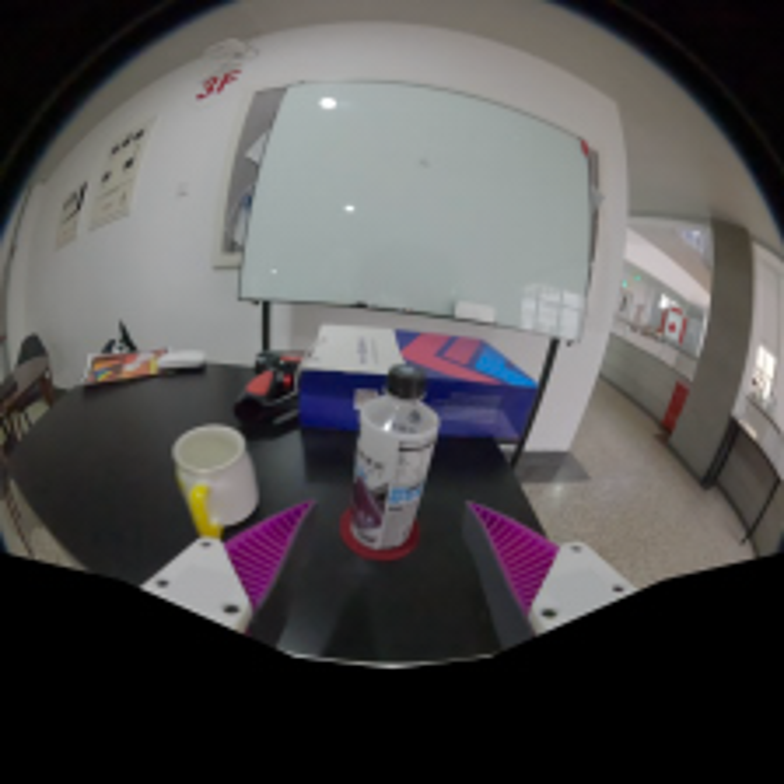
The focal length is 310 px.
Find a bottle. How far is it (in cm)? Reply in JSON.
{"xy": [397, 435], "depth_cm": 23.1}
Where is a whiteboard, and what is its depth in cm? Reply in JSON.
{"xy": [397, 197], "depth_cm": 81.8}
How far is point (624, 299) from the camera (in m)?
3.71
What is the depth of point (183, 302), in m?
1.28
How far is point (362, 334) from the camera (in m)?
0.70
